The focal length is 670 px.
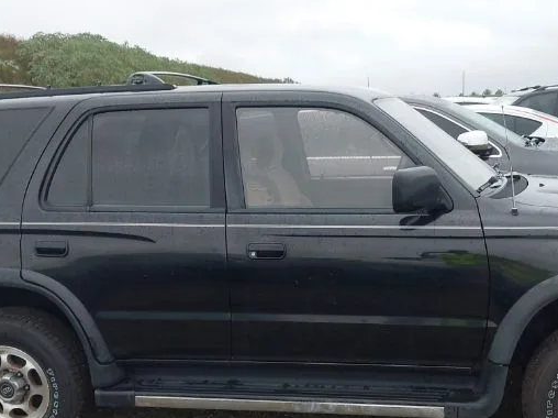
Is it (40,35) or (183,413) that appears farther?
(40,35)

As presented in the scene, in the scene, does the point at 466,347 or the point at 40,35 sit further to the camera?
the point at 40,35

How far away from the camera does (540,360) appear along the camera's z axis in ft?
9.89

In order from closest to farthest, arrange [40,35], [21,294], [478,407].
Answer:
[478,407]
[21,294]
[40,35]

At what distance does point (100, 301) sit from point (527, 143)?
194 inches

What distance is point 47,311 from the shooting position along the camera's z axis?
3.63m

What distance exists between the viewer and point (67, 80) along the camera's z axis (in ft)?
73.6

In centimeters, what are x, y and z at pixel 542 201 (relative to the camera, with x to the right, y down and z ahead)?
(126, -3, 317)

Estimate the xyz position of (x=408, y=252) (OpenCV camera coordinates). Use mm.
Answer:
(599, 202, 3073)

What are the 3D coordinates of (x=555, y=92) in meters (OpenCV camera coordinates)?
(4.79, -2.00, 11.61)

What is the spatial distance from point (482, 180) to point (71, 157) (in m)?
2.12

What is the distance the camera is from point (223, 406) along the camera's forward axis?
3312 mm

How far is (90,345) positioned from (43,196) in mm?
806

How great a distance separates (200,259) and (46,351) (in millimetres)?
974

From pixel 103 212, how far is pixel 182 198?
411 mm

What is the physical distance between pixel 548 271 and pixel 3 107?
2886 millimetres

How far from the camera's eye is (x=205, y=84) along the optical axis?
423cm

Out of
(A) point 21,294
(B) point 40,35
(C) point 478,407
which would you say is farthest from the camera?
(B) point 40,35

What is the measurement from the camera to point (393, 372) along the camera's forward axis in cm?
324

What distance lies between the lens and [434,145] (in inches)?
131

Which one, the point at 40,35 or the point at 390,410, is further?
the point at 40,35

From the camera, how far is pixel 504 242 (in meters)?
3.00

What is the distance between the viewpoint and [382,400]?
3.14 m
